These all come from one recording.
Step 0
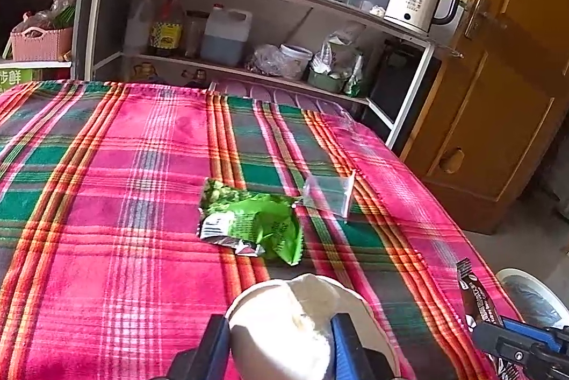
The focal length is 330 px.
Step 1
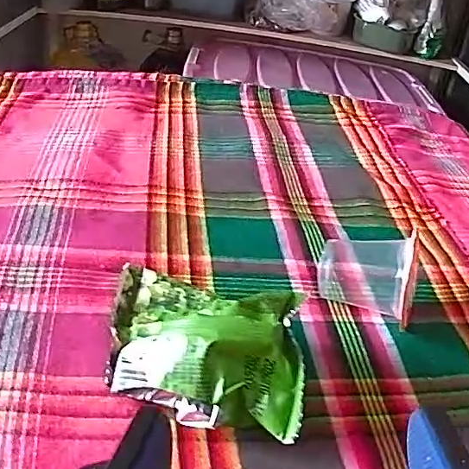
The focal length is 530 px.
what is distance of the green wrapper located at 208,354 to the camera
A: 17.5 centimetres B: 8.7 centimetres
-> A
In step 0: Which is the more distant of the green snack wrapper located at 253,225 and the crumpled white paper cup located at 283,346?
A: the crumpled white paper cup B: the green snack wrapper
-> B
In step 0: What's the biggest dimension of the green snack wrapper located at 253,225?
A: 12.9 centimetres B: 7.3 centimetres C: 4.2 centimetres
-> B
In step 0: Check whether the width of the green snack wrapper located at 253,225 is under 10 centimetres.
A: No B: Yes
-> B
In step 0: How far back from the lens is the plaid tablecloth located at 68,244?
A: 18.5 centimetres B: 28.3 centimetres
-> A
